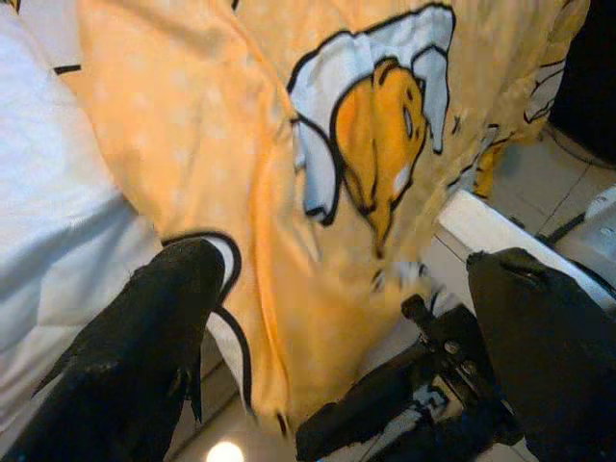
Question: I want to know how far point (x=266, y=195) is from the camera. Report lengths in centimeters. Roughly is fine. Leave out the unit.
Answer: 27

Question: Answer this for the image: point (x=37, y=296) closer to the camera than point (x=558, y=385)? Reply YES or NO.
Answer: NO

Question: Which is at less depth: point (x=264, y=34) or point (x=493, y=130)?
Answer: point (x=264, y=34)

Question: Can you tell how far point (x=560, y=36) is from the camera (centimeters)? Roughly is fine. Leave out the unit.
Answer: 62

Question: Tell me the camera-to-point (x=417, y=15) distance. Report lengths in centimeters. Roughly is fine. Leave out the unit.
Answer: 39

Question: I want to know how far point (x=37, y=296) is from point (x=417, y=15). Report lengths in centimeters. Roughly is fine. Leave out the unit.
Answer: 41

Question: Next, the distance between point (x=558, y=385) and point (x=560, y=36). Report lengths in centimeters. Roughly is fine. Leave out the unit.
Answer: 73

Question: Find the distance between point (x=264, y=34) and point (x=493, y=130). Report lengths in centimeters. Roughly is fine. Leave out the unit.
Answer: 44

